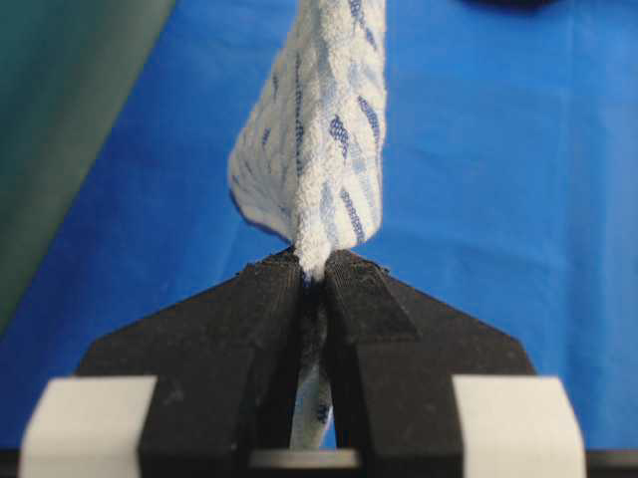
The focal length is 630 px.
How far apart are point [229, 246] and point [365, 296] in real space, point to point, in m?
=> 0.431m
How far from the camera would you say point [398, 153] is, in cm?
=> 59.3cm
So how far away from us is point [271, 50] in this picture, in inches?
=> 26.4in
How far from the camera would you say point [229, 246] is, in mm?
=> 540mm
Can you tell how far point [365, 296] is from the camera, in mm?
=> 115mm
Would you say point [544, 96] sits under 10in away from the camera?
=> nope
